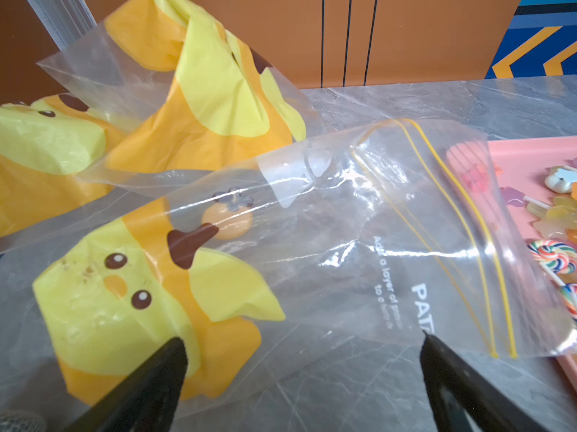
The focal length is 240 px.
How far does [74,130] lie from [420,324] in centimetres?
21.8

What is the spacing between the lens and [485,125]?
0.922 feet

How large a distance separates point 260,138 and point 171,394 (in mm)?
106

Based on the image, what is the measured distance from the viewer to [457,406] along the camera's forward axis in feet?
0.26

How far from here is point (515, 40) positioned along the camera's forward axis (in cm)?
34.5

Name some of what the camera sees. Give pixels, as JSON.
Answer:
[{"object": "ziploc bag", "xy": [359, 239]}]

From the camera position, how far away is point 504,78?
1.152 ft

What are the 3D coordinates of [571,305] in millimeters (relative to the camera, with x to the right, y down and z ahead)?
(174, 52, 138)

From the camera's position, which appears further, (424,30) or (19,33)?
(424,30)

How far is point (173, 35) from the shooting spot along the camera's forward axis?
0.11 metres

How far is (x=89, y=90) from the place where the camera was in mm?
148

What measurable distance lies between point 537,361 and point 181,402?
205 mm

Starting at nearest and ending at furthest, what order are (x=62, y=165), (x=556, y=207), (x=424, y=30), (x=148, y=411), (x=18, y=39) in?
1. (x=148, y=411)
2. (x=62, y=165)
3. (x=556, y=207)
4. (x=18, y=39)
5. (x=424, y=30)

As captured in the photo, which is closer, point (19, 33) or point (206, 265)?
point (206, 265)

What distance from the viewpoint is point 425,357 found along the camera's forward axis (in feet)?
0.30

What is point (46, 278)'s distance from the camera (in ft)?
0.33

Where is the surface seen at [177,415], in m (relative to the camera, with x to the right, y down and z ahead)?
(-0.059, 0.101, 0.137)

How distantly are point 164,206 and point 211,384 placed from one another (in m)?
0.08
